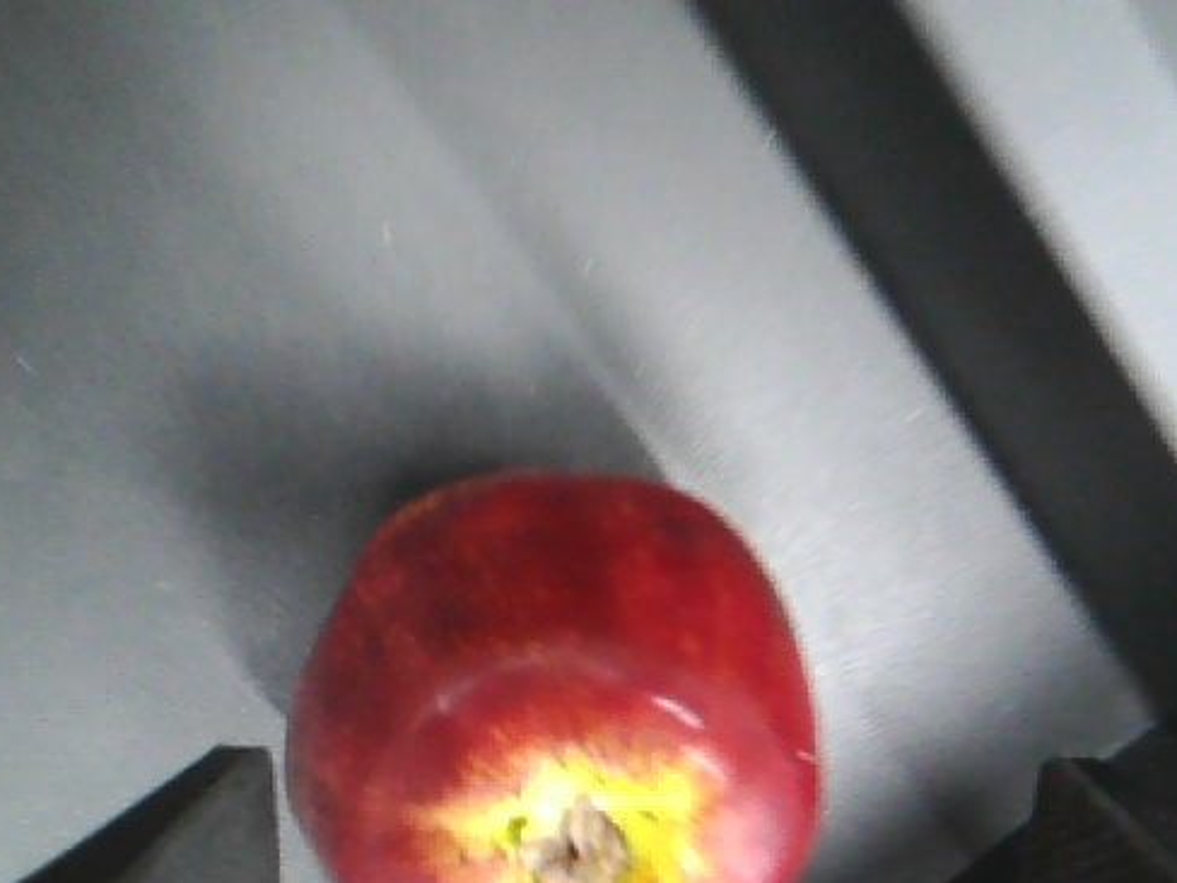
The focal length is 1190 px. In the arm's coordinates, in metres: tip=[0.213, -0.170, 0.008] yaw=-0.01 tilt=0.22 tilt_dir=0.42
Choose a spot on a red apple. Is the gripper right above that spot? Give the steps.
Red apple: pixel (551, 765)
Going straight down, the gripper lands at: (631, 751)
Offset right in the image ~ -0.009 m
Offset up in the image ~ -0.002 m
Image right, in the arm's axes = (cos(yaw), sin(yaw)) = (cos(-0.01), sin(-0.01)) = (1.000, -0.010)
Image up, in the arm's axes = (-sin(yaw), cos(yaw)) = (0.010, 1.000)
Move = offset right * image right + offset up * image up = -0.009 * (1.000, -0.010) + (-0.002) * (0.010, 1.000) = (-0.009, -0.002) m
New position = tip + move = (0.213, -0.170) + (-0.009, -0.002) = (0.204, -0.172) m
Distance to move = sqrt((-0.009)**2 + (-0.002)**2) = 0.009 m
Lined up (within 0.02 m)? 0.009 < 0.02, so yes
